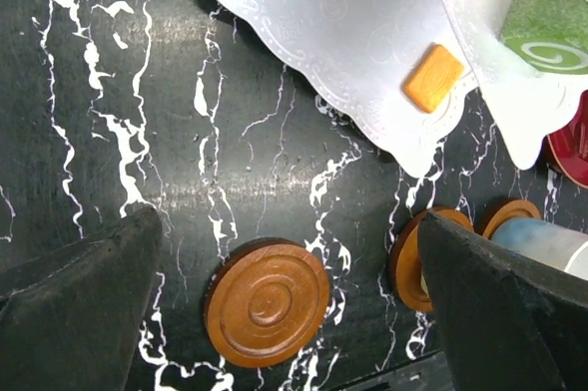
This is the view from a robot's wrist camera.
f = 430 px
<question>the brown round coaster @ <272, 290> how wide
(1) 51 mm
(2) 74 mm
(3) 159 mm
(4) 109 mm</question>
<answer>4</answer>
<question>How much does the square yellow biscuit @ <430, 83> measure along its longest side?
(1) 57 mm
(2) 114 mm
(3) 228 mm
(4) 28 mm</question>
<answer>1</answer>
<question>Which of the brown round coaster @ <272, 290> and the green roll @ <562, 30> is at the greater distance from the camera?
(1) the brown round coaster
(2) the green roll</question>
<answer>1</answer>
